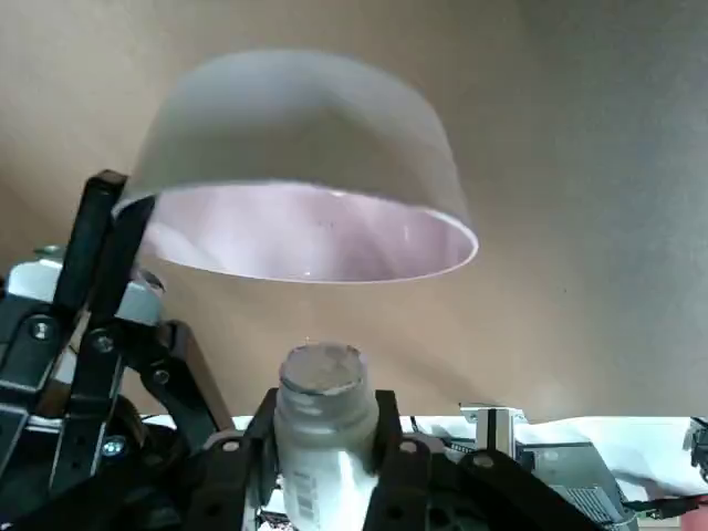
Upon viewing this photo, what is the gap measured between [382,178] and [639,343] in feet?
1.325

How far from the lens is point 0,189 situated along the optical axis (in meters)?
0.453

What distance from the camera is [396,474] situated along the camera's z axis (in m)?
0.095

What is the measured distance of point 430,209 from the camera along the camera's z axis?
0.109 m

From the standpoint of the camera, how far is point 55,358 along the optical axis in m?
0.118

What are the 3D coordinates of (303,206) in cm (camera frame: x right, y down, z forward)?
(-2.5, -3.1, 20.7)

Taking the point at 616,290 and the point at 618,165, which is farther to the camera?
the point at 616,290

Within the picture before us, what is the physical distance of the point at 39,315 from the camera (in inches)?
4.47

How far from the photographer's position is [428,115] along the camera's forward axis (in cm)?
12.7

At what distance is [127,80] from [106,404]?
284 mm

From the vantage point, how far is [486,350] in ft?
1.509

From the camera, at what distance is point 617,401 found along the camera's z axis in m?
0.472

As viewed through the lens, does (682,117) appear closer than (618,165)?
Yes

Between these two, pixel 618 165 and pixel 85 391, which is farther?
pixel 618 165

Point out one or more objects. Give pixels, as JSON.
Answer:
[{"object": "pink bowl", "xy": [304, 188]}]

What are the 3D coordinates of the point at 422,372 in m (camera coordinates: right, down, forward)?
(0.080, 0.122, 0.520)

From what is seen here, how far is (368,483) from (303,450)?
0.024 m

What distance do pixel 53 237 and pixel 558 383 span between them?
1.960ft
